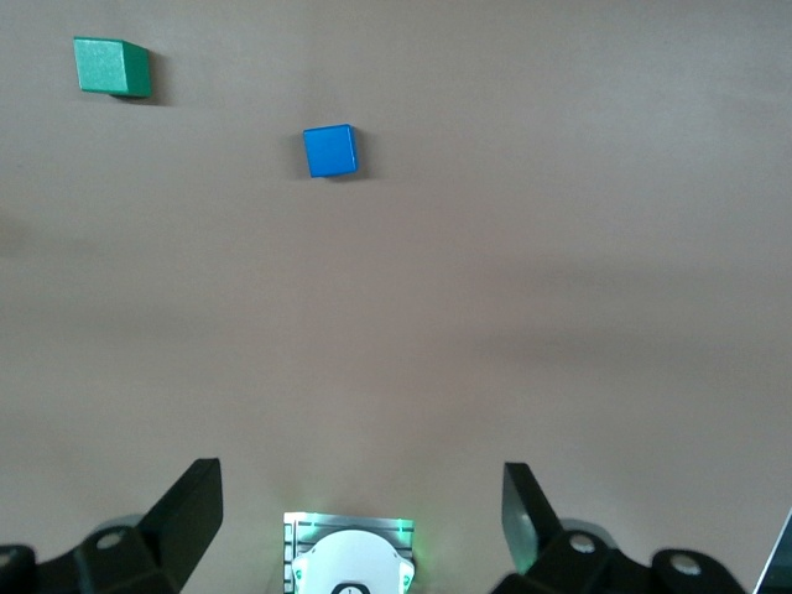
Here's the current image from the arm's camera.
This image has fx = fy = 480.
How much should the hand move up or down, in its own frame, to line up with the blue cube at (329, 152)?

17.4 cm up

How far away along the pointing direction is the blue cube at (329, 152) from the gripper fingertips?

approximately 36.8 cm

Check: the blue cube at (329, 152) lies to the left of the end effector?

yes

